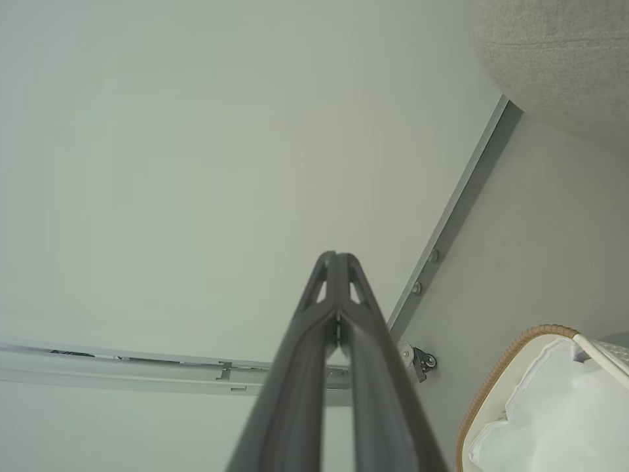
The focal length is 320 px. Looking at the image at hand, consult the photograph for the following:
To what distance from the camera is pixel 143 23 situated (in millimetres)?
491

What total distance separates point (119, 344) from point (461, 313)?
32.72 inches

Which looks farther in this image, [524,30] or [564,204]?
[564,204]

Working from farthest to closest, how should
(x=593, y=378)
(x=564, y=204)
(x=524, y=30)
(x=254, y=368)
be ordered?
1. (x=254, y=368)
2. (x=564, y=204)
3. (x=593, y=378)
4. (x=524, y=30)

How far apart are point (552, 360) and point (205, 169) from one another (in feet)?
2.037

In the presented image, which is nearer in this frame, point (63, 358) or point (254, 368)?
point (63, 358)

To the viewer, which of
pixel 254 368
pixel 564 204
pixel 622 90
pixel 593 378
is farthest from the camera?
pixel 254 368

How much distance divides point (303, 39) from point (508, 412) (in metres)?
0.643

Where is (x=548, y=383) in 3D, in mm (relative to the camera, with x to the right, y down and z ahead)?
(307, 193, 402)

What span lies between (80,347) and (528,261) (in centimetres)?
102.2

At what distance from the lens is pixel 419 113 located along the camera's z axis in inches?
23.63

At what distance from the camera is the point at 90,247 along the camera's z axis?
0.665m

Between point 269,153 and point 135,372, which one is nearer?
point 269,153

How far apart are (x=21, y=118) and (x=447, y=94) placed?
0.741m

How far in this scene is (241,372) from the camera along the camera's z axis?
0.869 m

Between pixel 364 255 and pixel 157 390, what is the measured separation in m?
0.561

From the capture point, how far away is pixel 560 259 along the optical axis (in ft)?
1.659

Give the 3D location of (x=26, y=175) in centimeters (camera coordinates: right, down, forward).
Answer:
(-51.5, -10.9, 57.5)

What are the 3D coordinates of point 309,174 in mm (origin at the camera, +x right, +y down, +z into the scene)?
(-9, -122, 641)

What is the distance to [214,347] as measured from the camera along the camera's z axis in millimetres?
858

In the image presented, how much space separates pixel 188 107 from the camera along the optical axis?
0.558m

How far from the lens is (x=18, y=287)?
0.695 m

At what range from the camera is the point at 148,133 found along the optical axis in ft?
1.872
